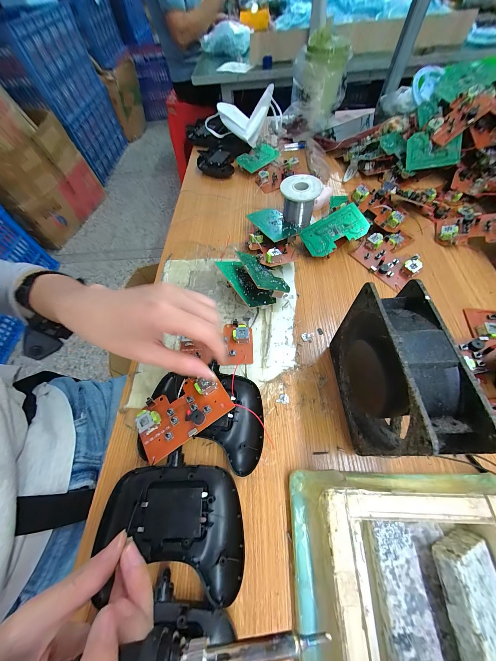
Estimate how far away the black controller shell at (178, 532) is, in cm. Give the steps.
Edge pixels: (92, 548), (244, 548)
True size ≈ 13.4 cm
Size in pixels = 244 − 92 = 152 px
Focal length ≈ 220 px
Distance from the camera = focal length × true size ÷ size in pixels = 220 × 13.4 ÷ 152 = 19.4 cm
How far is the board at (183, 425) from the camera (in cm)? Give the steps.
Edge pixels: (141, 442), (221, 384)
True size ≈ 9.9 cm
Size in pixels = √((221 − 141)² + (442 − 384)²) = 99 px
Distance from the camera = focal length × true size ÷ size in pixels = 220 × 9.9 ÷ 99 = 22.0 cm
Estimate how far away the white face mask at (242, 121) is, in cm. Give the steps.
Edge pixels: (207, 130), (278, 104)
True size ≈ 16.3 cm
Size in pixels = √((278 − 207)² + (130 − 104)²) = 76 px
Distance from the camera = focal length × true size ÷ size in pixels = 220 × 16.3 ÷ 76 = 47.2 cm
